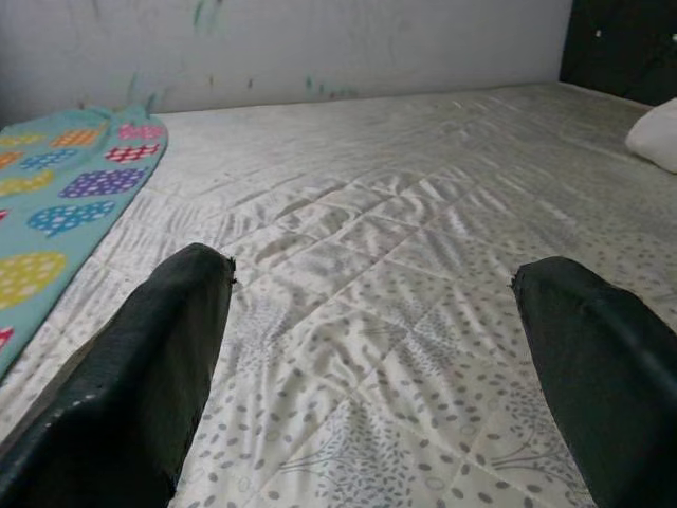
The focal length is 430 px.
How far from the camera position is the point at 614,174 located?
73.2cm

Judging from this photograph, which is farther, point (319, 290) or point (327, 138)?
point (327, 138)

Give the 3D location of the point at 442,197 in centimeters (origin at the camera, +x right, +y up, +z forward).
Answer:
(16.4, 8.4, 67.4)

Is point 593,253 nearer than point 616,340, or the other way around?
point 616,340

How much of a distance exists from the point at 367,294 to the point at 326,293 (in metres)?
0.045

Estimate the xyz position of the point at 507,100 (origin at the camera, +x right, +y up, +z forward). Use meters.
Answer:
(0.499, 0.446, 1.259)

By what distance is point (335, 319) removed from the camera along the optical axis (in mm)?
427

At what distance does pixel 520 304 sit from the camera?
10.4cm

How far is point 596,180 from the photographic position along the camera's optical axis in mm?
710

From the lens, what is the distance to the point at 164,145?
1008mm

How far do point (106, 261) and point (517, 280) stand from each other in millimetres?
564

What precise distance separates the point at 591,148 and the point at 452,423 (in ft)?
2.506

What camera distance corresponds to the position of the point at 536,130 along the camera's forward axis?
0.976 meters

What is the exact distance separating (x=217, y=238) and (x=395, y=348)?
1.043 ft

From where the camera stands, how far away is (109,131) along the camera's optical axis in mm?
1087

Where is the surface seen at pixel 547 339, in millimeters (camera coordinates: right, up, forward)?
(44, -19, 91)

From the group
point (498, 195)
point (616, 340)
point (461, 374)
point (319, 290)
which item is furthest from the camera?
point (498, 195)

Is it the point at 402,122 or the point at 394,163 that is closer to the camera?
the point at 394,163

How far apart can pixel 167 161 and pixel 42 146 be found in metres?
0.350

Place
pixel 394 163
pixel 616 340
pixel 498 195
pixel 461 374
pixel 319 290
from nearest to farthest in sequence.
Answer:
pixel 616 340 < pixel 461 374 < pixel 319 290 < pixel 498 195 < pixel 394 163

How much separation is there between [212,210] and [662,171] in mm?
766

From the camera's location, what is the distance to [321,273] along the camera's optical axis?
1.646 feet

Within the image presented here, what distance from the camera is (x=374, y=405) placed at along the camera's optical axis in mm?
333
